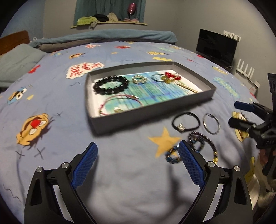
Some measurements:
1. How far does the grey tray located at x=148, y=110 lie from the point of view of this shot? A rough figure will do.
16 cm
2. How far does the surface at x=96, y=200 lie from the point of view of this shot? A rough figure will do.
9 cm
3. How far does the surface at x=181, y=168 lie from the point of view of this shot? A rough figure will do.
13 cm
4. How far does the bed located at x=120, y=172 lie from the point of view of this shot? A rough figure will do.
12 cm
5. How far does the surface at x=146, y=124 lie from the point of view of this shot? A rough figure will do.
17 cm
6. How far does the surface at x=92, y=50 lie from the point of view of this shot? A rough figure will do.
60 cm
